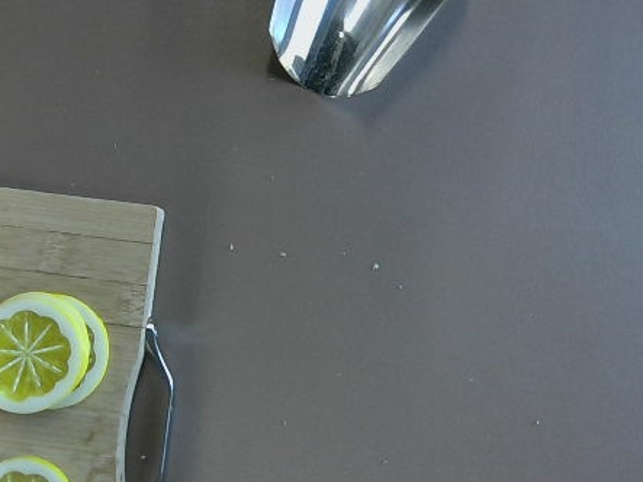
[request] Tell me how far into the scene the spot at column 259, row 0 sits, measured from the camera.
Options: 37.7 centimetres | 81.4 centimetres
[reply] 37.7 centimetres
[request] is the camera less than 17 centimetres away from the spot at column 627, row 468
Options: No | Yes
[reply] No
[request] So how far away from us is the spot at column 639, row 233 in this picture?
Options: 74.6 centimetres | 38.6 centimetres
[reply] 38.6 centimetres
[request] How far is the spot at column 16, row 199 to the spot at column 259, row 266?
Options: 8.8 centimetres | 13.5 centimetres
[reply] 13.5 centimetres
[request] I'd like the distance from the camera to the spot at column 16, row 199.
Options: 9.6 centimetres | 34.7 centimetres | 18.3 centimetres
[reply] 34.7 centimetres
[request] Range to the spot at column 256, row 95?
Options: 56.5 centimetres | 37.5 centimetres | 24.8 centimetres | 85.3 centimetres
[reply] 37.5 centimetres
